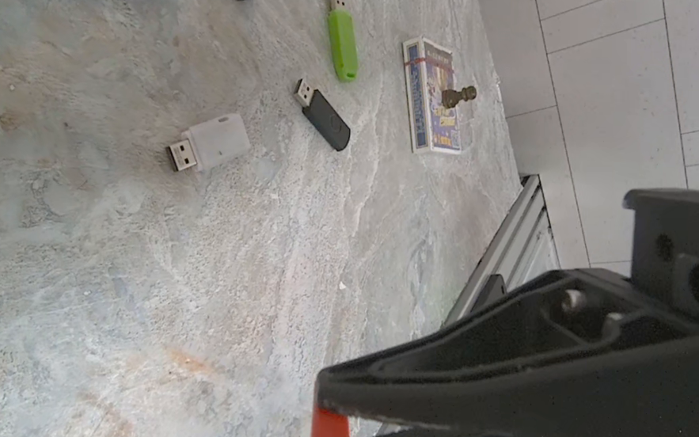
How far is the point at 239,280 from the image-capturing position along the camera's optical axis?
273 millimetres

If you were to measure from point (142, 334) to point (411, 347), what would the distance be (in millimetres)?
135

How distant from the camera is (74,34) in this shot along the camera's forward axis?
214mm

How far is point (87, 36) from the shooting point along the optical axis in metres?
0.219

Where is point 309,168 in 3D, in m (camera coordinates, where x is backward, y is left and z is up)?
(-0.329, 0.026, 0.028)

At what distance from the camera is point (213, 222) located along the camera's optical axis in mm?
264

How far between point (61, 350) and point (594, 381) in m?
0.184

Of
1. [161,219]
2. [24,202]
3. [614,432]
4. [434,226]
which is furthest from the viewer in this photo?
[434,226]

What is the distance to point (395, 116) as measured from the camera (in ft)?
1.376

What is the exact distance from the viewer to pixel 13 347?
0.184 m

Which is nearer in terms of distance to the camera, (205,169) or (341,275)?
(205,169)

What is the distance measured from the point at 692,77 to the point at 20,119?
2.103 feet

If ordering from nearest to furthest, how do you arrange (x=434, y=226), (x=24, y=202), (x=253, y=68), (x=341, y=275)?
1. (x=24, y=202)
2. (x=253, y=68)
3. (x=341, y=275)
4. (x=434, y=226)

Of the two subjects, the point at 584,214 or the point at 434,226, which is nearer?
the point at 434,226

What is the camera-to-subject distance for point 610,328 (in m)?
0.114

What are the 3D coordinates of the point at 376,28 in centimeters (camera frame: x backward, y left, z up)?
(-41.0, -2.0, 13.5)

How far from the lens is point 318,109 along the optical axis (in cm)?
33.2

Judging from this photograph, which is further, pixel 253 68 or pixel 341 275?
pixel 341 275

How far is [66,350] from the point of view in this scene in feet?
0.652

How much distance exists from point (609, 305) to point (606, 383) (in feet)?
0.096

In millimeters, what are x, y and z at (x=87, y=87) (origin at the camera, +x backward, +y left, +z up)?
(-216, 108, 50)

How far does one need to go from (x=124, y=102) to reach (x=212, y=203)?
0.060 m

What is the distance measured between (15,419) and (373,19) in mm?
333
